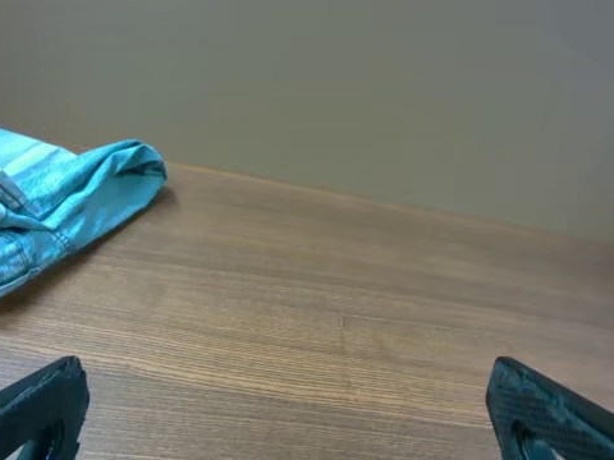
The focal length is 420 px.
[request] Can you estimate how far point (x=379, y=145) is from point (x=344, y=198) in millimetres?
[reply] 91 millimeters
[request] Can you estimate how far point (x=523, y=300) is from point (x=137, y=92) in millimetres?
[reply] 554 millimeters
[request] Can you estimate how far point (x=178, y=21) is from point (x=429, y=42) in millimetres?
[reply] 316 millimeters
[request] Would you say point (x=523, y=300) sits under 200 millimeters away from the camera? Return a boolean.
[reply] false
